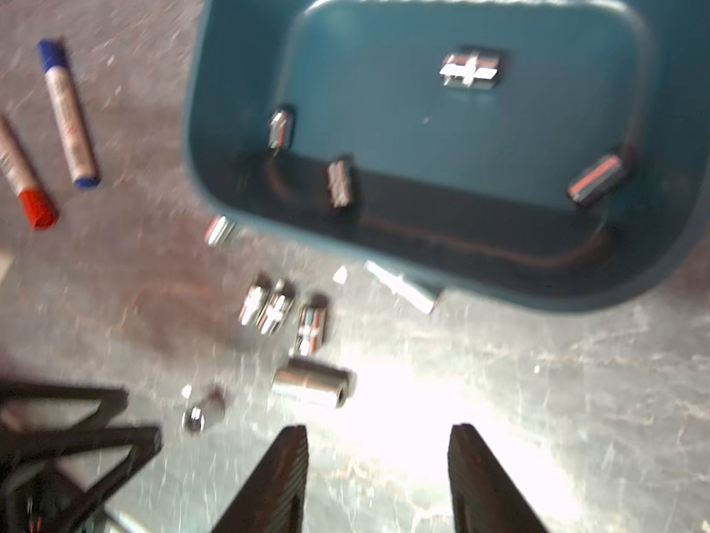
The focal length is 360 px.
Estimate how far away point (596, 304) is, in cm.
13.1
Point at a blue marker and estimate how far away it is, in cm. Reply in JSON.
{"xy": [58, 77], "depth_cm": 33.7}
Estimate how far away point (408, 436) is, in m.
0.222
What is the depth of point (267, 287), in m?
0.261
